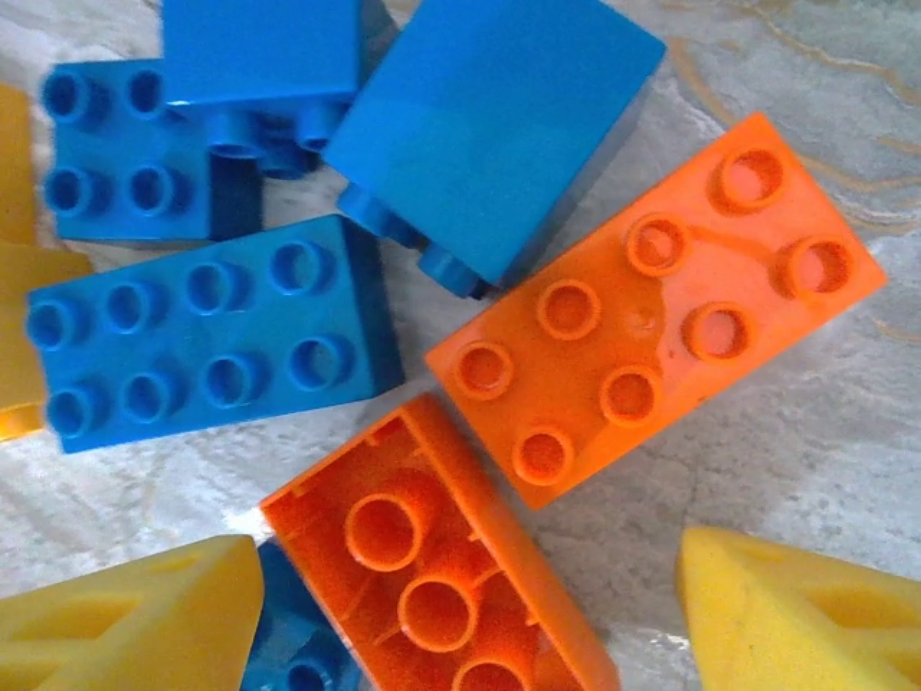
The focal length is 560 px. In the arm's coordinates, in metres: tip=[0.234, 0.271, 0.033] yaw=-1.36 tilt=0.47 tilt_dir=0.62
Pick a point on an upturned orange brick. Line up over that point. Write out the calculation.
Upturned orange brick: pixel (430, 576)
Going straight down, the gripper lands at: (470, 556)
Gap right in the picture ≈ -0.006 m
Gap up in the picture ≈ -0.003 m
Picture right, in the arm's axes = (cos(yaw), sin(yaw)) = (cos(-1.36), sin(-1.36)) = (0.209, -0.978)
Picture up, in the arm's axes = (-sin(yaw), cos(yaw)) = (0.978, 0.209)
Move = gap right · picture right + gap up · picture up = -0.006 · (0.209, -0.978) + (-0.003) · (0.978, 0.209) = (-0.004, 0.005) m
Goal = tip + move = (0.234, 0.271) + (-0.004, 0.005) = (0.230, 0.276) m
Distance to move = √((-0.004)² + 0.005²) = 0.006 m
Lined up before the move (within 0.02 m)? 0.006 < 0.02, so yes
